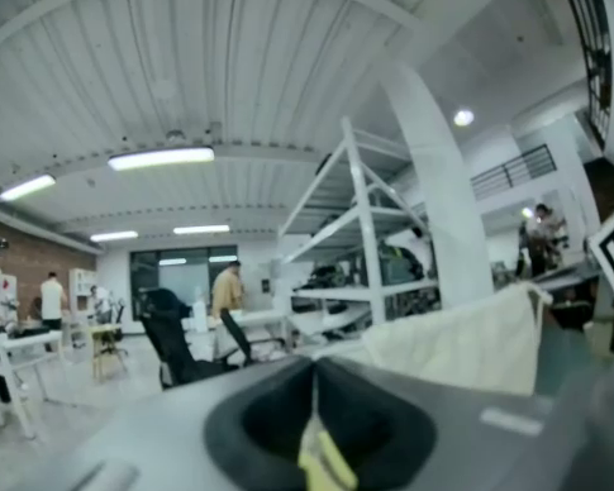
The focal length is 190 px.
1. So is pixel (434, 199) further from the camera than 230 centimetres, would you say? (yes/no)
no
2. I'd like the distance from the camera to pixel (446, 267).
88.2 centimetres
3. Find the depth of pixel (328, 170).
125.4 centimetres
